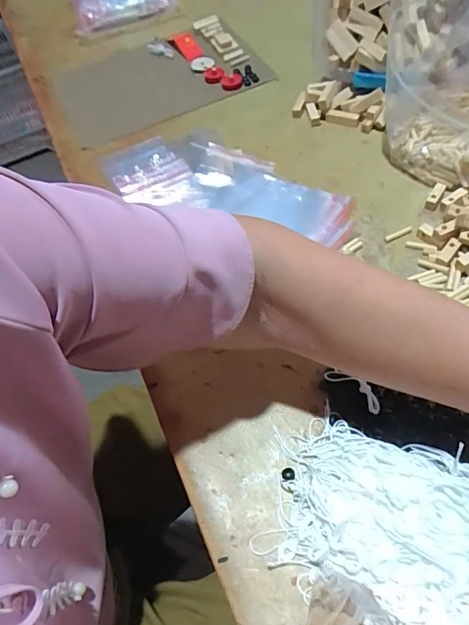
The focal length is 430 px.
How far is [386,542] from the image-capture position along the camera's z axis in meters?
0.25

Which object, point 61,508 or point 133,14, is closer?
point 61,508

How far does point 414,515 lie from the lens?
0.826ft

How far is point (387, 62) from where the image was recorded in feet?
1.76

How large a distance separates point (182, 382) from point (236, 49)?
1.835 ft

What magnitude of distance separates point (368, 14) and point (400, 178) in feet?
0.72

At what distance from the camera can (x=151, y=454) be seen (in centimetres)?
49.9

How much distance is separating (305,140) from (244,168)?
0.11 metres

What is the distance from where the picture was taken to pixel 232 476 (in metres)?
0.32

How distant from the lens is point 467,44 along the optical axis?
0.49 m

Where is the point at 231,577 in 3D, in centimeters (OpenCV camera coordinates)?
(-0.2, 18.4, 27.7)

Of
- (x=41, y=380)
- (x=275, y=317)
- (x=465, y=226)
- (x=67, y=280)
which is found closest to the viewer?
(x=67, y=280)

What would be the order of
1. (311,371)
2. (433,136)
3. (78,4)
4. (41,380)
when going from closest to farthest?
(41,380) < (311,371) < (433,136) < (78,4)

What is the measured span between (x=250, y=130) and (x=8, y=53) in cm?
144.7

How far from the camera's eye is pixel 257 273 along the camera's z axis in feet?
0.86

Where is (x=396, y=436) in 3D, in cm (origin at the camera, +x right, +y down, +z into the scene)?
(12.4, 9.6, 30.9)

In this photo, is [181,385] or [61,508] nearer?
[61,508]

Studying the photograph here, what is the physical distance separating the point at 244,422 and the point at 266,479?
0.170 ft

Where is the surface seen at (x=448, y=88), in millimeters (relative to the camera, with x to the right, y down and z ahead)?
(258, -262, 534)

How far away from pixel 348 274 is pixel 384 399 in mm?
139

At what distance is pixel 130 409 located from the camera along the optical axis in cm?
50.8

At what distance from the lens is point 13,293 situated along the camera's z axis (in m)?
0.20

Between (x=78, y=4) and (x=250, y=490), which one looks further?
(x=78, y=4)
